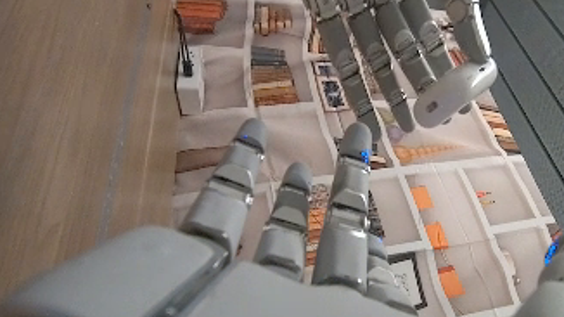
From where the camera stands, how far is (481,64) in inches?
8.35

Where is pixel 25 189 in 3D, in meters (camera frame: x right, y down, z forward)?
(-0.174, 0.023, 0.328)

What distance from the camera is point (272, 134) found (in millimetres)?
912

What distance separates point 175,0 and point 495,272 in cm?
100.9

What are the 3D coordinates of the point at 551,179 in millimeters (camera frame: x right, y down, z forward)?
(1279, 82, 1593)

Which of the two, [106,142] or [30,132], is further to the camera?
[106,142]

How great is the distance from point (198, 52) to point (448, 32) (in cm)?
77.5

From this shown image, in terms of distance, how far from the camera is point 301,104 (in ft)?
3.187

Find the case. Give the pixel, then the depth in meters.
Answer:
(450, 90), 0.210 meters

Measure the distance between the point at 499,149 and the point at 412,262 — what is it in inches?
16.48

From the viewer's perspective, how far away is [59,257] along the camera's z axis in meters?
0.366

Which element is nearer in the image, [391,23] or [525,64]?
[391,23]

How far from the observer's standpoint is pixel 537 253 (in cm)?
72.4

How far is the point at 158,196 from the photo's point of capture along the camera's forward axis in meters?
0.692

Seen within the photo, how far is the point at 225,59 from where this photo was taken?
1.073 m

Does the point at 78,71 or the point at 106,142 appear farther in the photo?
the point at 106,142

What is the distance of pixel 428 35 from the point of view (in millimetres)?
280

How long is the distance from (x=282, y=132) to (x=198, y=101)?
19.3 centimetres
